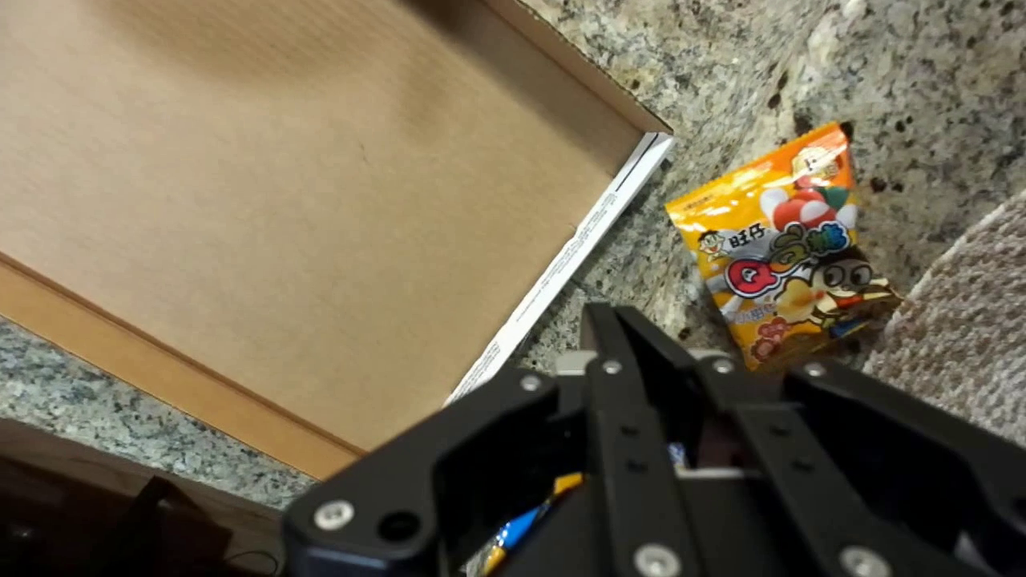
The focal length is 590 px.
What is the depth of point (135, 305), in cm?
39.8
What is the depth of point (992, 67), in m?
0.297
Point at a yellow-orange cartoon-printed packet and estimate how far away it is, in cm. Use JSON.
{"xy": [767, 219], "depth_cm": 28.9}
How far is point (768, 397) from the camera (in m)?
0.119
